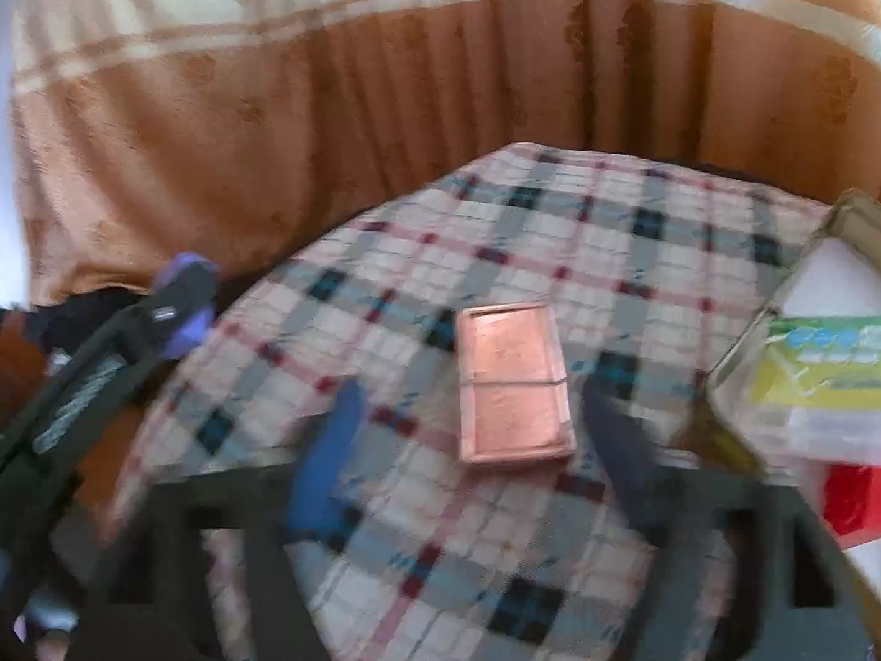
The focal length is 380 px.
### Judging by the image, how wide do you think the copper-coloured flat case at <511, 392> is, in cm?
4.4 centimeters

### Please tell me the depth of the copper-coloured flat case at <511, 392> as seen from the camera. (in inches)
5.7 inches

